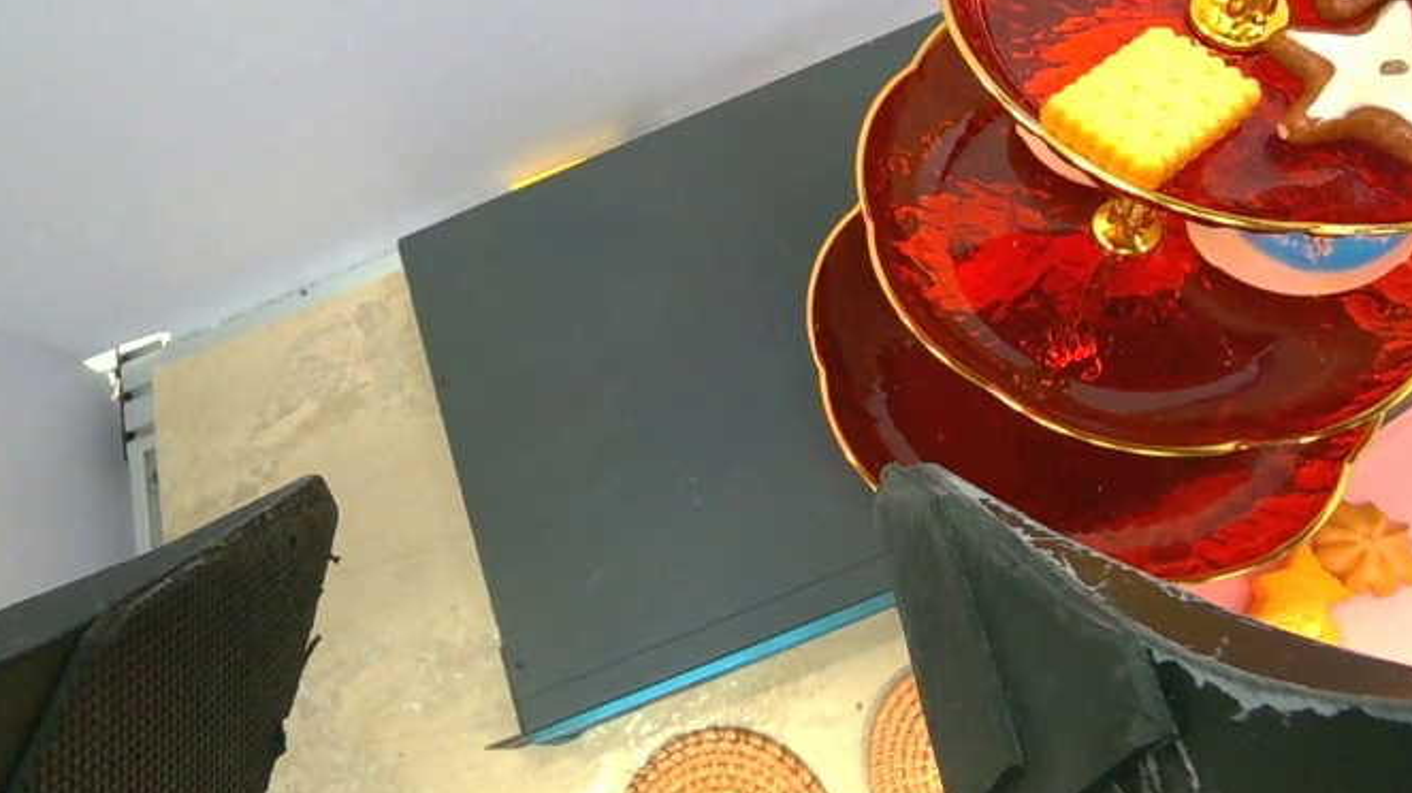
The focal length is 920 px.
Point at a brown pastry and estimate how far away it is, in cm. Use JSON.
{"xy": [1361, 542], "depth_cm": 40.4}
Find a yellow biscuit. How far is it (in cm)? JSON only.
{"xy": [1154, 105], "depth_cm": 21.7}
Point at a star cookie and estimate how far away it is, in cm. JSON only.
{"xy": [1374, 69], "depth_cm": 21.4}
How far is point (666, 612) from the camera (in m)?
0.422
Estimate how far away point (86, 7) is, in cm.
41.5
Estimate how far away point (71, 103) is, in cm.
45.1
